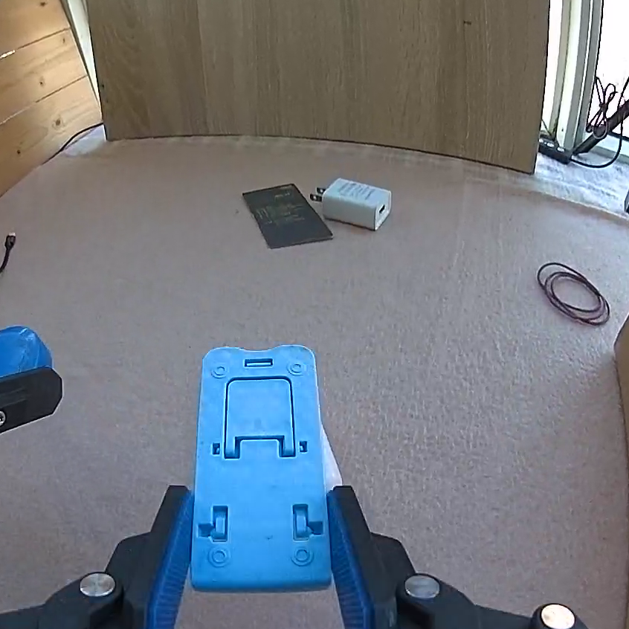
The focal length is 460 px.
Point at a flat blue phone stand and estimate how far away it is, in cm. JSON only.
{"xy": [256, 453], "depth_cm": 12.7}
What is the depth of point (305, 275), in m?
0.313
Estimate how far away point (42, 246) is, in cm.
40.0
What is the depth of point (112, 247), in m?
0.374
